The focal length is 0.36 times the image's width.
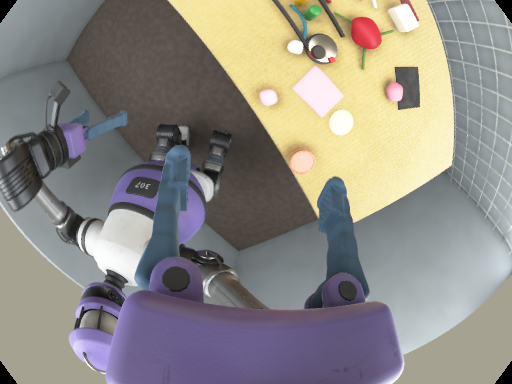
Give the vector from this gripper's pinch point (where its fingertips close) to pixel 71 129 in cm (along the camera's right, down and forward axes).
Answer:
(-26.2, -7.6, 2.0)

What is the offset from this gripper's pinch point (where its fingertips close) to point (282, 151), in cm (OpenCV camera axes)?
(9.7, -14.0, 54.0)

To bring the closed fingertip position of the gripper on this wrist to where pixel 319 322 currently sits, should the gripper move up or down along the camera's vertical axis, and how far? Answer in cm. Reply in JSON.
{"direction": "down", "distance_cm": 4.7}

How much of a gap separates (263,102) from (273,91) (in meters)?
0.048

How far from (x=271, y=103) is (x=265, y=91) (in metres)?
0.043

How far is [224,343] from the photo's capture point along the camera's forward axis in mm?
31

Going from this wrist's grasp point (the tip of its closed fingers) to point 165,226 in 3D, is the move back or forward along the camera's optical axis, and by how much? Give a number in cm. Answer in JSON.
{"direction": "back", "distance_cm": 6.6}

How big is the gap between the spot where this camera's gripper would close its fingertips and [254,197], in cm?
161.6

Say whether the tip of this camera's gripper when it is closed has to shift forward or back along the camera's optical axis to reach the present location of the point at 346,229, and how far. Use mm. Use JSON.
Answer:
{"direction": "back", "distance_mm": 40}

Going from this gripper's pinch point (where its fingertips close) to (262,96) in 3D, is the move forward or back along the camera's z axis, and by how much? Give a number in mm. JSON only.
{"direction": "forward", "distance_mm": 381}

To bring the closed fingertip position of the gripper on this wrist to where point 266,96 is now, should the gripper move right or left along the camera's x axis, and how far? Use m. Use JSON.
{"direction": "right", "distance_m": 0.030}

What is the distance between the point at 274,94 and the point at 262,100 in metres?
0.042

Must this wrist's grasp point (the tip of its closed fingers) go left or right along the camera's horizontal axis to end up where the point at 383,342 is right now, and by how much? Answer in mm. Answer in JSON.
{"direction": "right", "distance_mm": 36}

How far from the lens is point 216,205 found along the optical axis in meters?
1.812

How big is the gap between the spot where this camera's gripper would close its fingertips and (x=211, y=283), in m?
0.361

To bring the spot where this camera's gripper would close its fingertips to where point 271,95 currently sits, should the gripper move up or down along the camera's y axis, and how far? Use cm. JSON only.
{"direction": "up", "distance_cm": 28.3}

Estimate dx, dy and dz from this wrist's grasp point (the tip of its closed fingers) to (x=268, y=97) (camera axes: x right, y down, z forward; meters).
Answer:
(0.036, -0.278, 0.380)

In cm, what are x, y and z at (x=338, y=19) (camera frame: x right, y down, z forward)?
(26.8, -56.1, 36.8)

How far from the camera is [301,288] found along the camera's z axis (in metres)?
1.466

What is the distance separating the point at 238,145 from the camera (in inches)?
56.48
